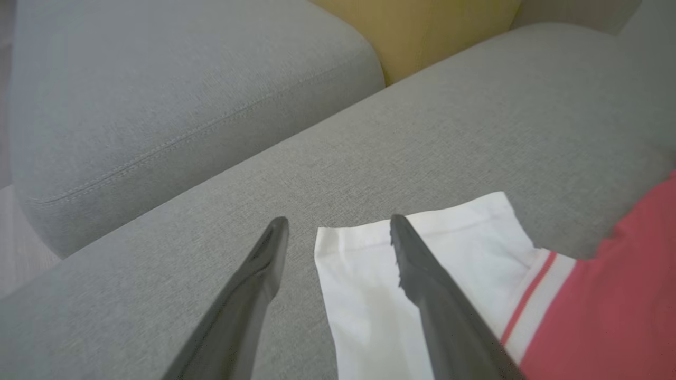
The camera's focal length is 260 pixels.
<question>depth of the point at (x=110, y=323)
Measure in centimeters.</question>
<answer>15.8 centimeters</answer>
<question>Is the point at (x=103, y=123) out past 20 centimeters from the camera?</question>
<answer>yes</answer>
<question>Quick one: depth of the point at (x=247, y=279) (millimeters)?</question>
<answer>75 millimeters</answer>
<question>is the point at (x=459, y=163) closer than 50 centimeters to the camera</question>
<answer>yes</answer>
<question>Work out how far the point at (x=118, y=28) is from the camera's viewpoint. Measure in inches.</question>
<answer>15.6 inches</answer>
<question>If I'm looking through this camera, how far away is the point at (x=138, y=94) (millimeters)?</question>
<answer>315 millimeters</answer>
